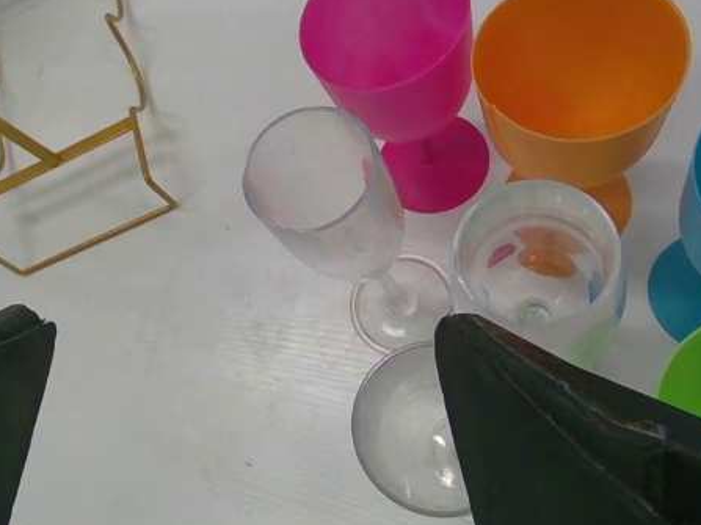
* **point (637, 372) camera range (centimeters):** 40.6
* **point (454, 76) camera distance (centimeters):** 32.6
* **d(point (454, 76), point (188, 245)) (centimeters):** 25.6
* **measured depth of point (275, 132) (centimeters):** 26.6
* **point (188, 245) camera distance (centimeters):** 50.2
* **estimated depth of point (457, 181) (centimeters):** 46.4
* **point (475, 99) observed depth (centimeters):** 48.2
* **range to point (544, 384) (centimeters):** 10.3
